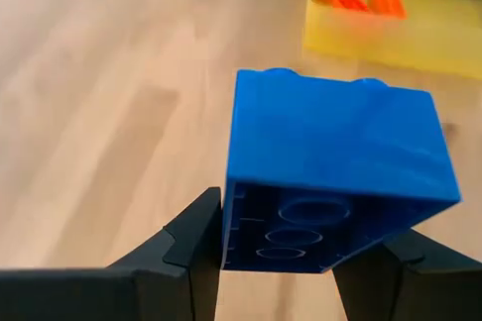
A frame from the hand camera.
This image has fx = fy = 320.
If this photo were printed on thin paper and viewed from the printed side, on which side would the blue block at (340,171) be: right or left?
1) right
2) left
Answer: 1
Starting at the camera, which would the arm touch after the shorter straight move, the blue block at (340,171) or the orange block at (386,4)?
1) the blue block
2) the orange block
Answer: 1
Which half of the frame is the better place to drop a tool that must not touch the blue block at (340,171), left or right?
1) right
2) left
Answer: 2
